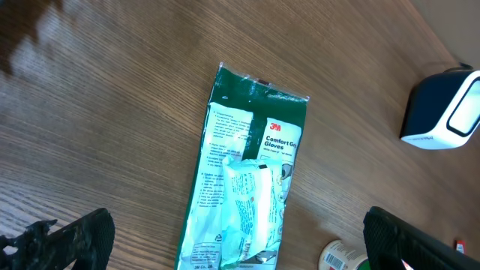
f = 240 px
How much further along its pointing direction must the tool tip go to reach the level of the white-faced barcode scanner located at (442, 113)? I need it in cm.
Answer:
26.4
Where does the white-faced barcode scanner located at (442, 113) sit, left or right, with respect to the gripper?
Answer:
right
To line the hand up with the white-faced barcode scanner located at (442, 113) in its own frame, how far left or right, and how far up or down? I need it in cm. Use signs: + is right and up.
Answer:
[30.0, -5.5]
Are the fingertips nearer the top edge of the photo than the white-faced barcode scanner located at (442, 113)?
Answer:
no
